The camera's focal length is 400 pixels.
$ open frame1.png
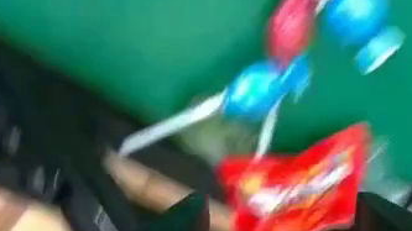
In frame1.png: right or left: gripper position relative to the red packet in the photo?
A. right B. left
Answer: B
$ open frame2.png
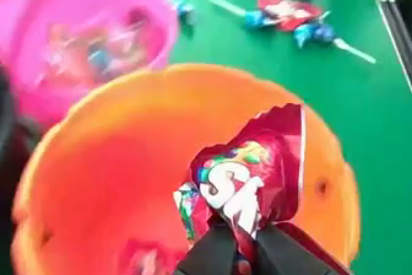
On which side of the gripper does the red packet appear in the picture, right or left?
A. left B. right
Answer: B
